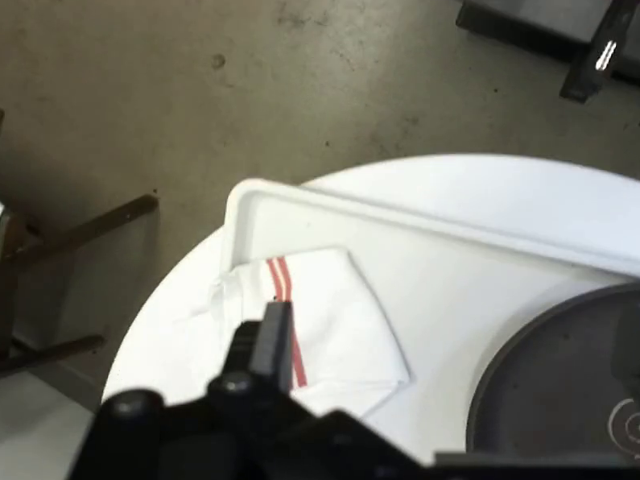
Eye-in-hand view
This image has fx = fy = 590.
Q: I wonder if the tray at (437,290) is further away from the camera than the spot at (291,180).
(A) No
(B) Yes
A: (A)
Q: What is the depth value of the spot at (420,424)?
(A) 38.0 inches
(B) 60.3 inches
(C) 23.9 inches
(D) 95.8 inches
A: (C)
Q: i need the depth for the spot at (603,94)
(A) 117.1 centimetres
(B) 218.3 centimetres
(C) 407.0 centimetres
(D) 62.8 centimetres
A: (A)
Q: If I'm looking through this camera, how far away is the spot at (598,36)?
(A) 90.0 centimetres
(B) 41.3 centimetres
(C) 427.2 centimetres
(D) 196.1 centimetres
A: (B)
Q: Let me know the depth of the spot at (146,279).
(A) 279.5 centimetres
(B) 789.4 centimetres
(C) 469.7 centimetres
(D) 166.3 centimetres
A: (D)
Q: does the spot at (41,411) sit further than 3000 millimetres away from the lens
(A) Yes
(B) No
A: (B)
